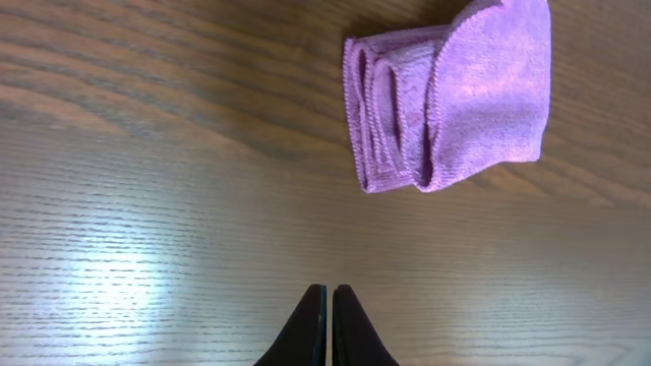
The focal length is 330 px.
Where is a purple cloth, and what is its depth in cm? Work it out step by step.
Position in the image: (446, 82)
Edge pixels: (441, 27), (468, 176)
Size in pixels = sqrt((468 - 441)**2 + (176 - 27)**2) = 151 px
Real size ~ 10.0 cm
Distance from the camera = focal length * real size / size in pixels = 330 * 10.0 / 151 = 21.9 cm
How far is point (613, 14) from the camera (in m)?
0.297
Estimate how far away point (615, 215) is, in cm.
35.1
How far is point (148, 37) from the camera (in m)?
0.177
